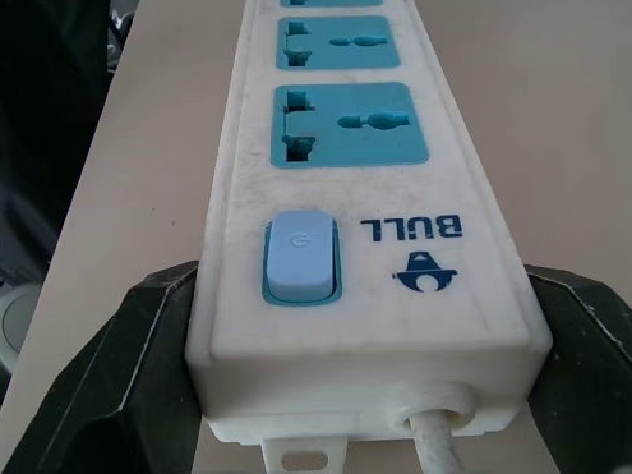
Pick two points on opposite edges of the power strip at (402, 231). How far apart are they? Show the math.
True size ≈ 5.5 cm
Edge pixels: (210, 200), (516, 250)
Size in pixels = √((516 − 210)² + (250 − 200)²) = 310 px
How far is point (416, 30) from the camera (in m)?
0.14
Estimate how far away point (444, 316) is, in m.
0.08
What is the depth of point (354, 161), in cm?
10.0
